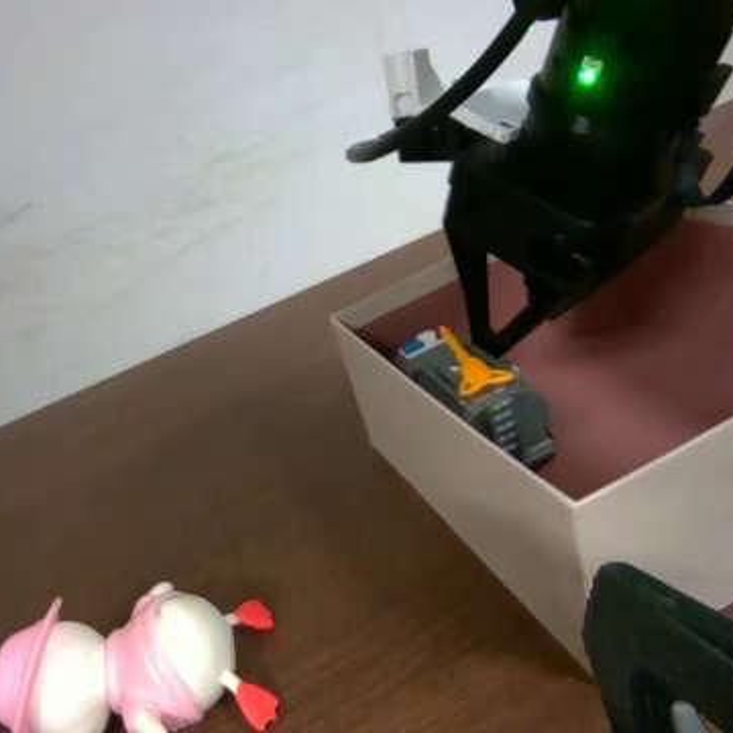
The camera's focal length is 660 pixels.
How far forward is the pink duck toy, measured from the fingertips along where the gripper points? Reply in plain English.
Estimated 5 inches.
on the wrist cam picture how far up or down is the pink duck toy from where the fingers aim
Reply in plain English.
You need 6 inches down.
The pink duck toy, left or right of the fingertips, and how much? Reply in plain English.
2 inches to the left.
